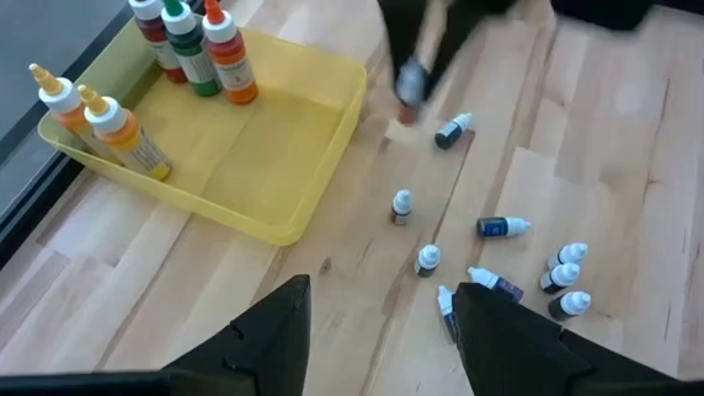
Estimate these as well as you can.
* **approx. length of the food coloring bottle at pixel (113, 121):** 10.3 cm.
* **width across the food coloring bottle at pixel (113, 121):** 3.1 cm.
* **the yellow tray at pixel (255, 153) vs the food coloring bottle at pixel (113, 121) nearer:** The food coloring bottle.
